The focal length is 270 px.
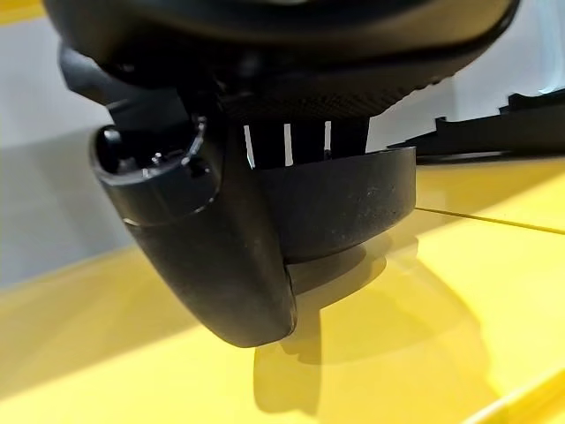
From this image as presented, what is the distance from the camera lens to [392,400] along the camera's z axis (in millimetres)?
79

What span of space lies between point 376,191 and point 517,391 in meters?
0.07

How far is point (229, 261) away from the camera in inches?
2.38

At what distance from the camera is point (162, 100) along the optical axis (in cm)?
5.1

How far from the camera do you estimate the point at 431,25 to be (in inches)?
1.80

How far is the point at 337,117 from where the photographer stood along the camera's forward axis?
0.08 metres

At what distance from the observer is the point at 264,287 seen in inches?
2.73

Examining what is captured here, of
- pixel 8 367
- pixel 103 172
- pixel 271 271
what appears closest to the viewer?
pixel 103 172

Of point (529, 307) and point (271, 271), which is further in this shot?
point (529, 307)

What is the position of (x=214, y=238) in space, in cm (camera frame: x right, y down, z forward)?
(-1.4, 0.4, 5.7)

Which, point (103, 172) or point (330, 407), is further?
point (330, 407)

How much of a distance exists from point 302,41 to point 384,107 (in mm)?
35

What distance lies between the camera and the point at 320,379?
9.2 centimetres

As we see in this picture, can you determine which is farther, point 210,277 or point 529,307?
point 529,307

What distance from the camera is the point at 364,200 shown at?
0.310 ft

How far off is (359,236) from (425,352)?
45mm

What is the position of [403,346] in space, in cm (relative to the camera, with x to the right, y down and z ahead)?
(4.4, 4.5, 9.6)

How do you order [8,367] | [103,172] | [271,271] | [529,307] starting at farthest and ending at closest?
[8,367], [529,307], [271,271], [103,172]

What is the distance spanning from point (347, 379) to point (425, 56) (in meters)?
0.09

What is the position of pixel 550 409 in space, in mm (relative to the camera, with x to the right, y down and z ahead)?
(76, 53, 72)

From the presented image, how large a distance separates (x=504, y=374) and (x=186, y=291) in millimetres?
94

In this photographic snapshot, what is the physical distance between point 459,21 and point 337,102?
0.03 meters

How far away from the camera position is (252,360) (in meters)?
0.10
